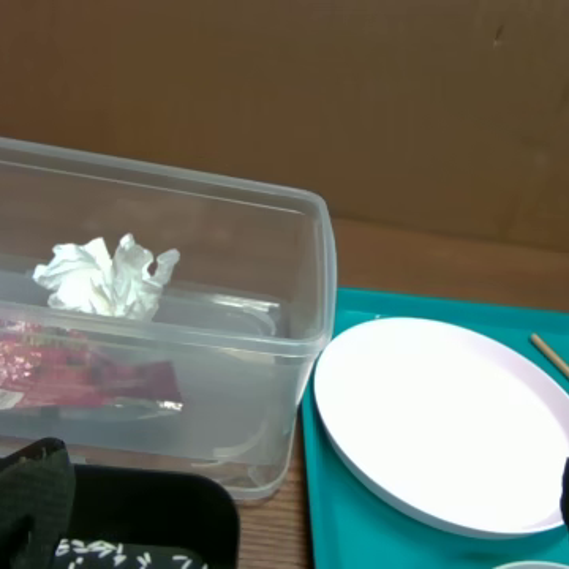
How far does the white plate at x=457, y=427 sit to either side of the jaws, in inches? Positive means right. +3.6
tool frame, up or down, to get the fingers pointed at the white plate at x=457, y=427 down
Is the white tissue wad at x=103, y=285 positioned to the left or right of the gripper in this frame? left
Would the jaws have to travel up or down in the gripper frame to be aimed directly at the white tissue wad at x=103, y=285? down
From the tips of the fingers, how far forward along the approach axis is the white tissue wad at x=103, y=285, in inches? 8.9
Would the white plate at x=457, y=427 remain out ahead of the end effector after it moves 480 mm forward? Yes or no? No.
